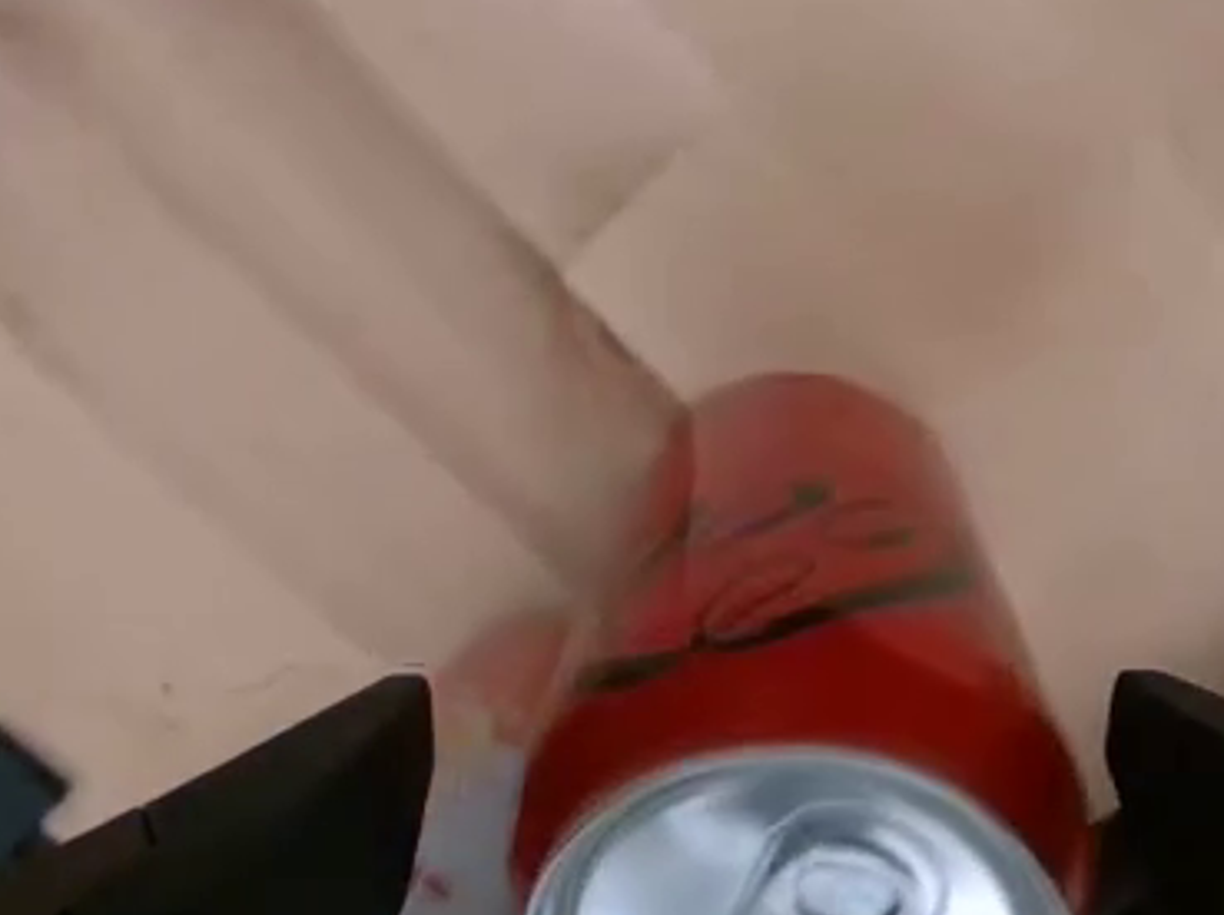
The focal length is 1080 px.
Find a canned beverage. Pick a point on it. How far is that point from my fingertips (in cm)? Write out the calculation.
Where the fingertips would meet: at (788, 710), depth ≈ 10.9 cm
Canned beverage: at (804, 823), depth ≈ 8.9 cm
Forward = object depth − fingertip depth = 8.9 − 10.9 = -2.0 cm
Right of the fingertips ≈ -0.1 cm
Down from the fingertips ≈ 0.6 cm
Distance = √(forward² + right² + down²) = √((-2.0)² + (-0.1)² + 0.6²) = 2.1 cm
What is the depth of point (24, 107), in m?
0.198
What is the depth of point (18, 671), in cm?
24.4
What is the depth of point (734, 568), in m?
0.114
